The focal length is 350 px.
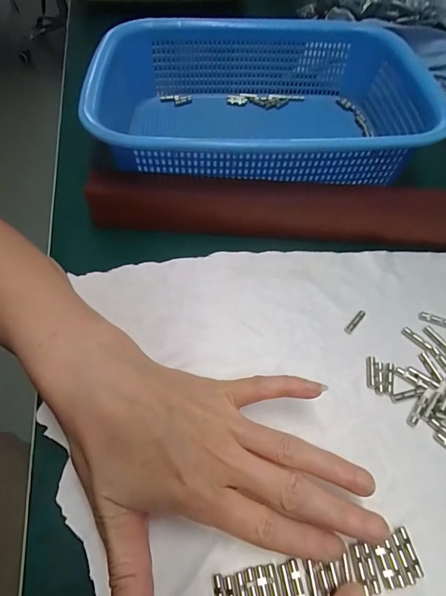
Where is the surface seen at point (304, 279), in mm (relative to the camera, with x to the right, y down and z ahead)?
(62, -14, 264)

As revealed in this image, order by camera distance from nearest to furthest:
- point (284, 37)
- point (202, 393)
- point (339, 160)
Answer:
1. point (202, 393)
2. point (339, 160)
3. point (284, 37)

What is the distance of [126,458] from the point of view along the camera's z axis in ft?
0.538

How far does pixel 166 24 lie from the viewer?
0.334 m

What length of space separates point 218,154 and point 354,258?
13.3 cm

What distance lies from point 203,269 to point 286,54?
0.877 feet

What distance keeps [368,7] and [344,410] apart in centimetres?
45.5

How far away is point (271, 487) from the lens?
0.169 m

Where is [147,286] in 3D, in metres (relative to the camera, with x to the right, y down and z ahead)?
(-0.056, -0.009, 0.259)

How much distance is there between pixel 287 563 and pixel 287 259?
0.621 ft

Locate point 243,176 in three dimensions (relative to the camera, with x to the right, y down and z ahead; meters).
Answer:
(0.016, -0.096, 0.273)

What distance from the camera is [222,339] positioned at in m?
0.239

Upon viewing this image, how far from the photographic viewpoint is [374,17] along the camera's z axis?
40.8cm

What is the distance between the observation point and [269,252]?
0.913 ft

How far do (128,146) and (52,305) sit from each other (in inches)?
4.58

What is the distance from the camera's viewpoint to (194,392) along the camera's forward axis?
0.188 metres

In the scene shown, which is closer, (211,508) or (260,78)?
(211,508)

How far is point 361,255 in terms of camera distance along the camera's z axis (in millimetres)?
278

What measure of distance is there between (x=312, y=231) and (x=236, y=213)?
64 mm

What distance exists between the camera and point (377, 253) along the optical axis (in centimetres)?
27.8

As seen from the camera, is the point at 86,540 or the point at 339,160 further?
the point at 339,160

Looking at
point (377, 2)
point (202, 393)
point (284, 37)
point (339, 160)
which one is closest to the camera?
point (202, 393)

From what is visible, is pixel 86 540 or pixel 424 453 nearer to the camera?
pixel 86 540
